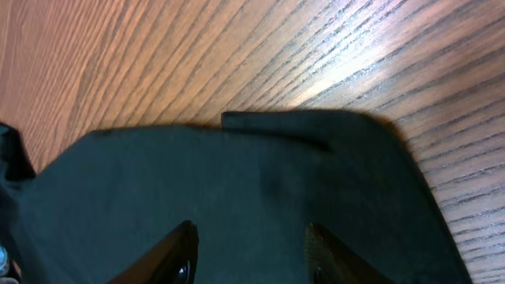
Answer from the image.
Query: How far in the gripper's pointing direction does the black fabric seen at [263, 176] lie beyond the fingertips?
Result: 5.2 centimetres
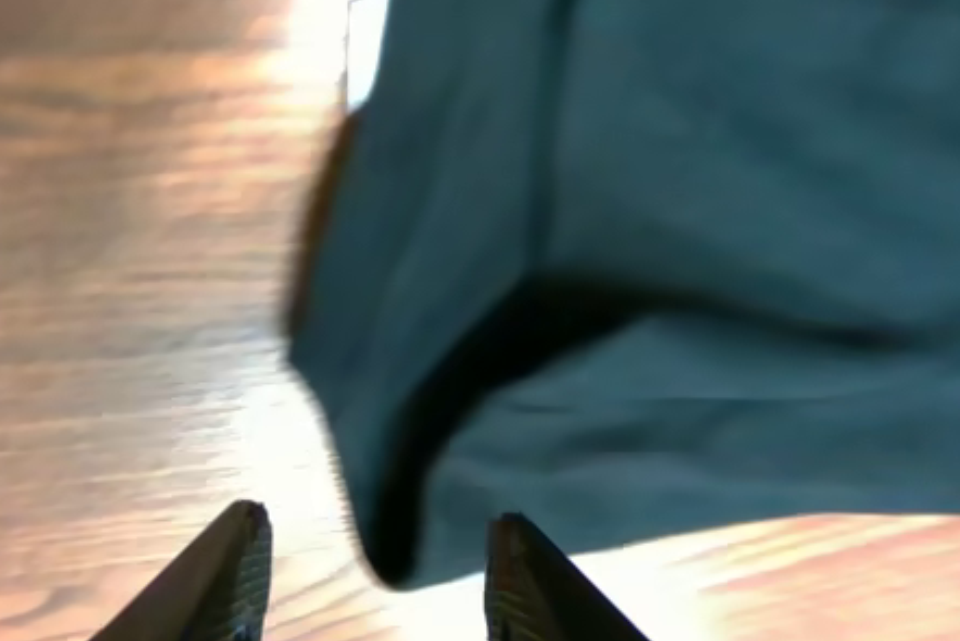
Query: How far in the gripper's pointing direction does the black fabric seen at [691, 285] lie beyond the fingertips?
Result: 11.4 centimetres
